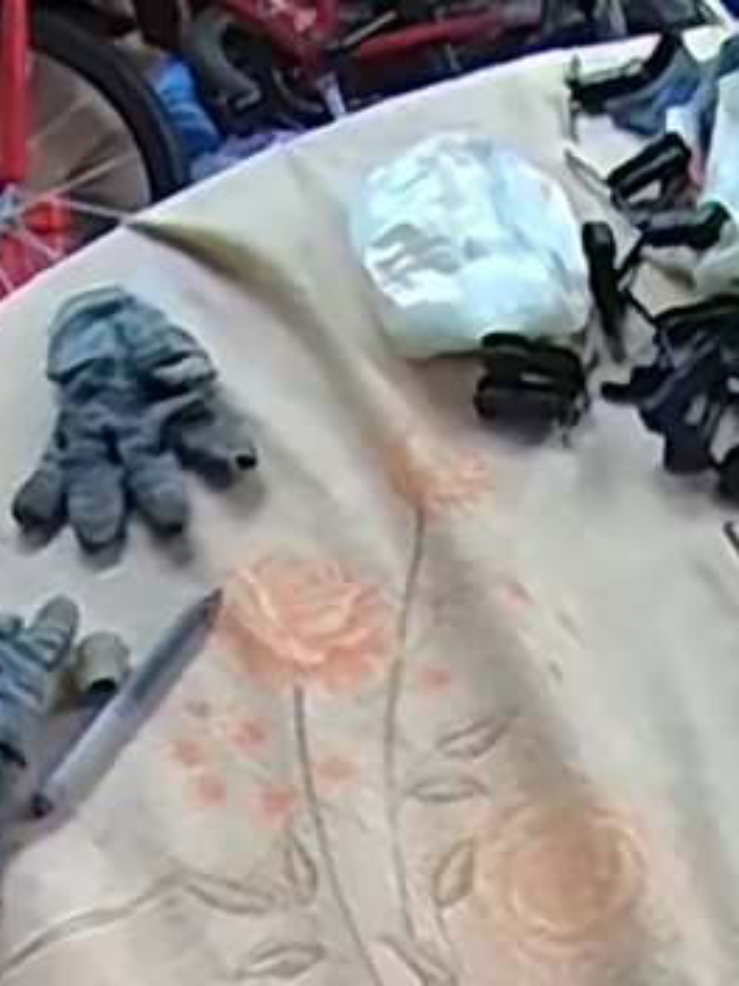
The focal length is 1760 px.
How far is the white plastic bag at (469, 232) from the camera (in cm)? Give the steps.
Endpoints: (351, 246), (582, 246)
True size: about 11.3 cm
Apparent size = 582 - 351 = 231 px
Distance from the camera = focal length * true size / apparent size = 1760 * 11.3 / 231 = 86.1 cm
